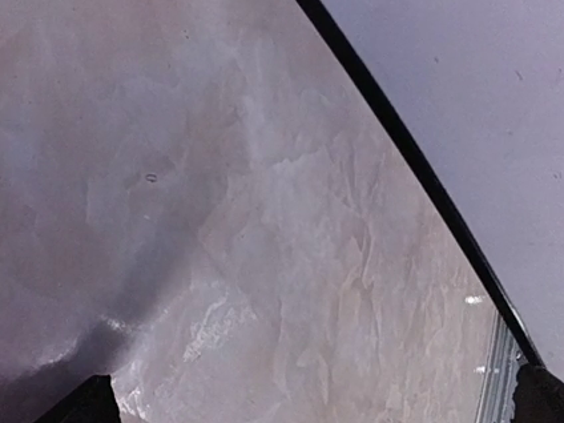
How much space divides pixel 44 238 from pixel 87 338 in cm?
2.5

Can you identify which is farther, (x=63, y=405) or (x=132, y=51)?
(x=132, y=51)

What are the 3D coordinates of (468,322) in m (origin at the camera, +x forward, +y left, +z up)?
(0.320, -0.135, -0.083)

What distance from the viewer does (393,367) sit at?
0.718ft

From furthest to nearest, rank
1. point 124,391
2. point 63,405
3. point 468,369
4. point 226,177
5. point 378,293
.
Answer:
point 468,369 > point 378,293 > point 226,177 > point 124,391 > point 63,405

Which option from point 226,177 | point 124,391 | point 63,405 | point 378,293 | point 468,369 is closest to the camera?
point 63,405

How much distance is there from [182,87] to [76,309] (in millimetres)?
70

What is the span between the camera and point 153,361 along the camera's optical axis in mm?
116

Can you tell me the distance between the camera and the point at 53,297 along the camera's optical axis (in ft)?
0.317

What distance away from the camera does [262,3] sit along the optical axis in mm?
167

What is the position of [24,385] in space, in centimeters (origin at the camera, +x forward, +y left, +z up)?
(8.8, 5.6, -3.9)

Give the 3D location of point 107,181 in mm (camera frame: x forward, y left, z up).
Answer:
(111, 43, 7)

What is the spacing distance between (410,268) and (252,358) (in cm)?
12.8

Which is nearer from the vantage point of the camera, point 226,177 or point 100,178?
point 100,178

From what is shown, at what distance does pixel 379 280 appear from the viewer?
0.216 m

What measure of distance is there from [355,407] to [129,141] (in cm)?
14.4

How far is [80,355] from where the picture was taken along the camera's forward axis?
100 millimetres

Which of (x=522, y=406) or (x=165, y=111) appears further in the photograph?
(x=165, y=111)

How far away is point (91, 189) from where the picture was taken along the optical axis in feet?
0.352

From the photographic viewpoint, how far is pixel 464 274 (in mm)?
320

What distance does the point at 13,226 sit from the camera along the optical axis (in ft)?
0.298

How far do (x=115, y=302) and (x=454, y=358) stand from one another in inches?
9.78
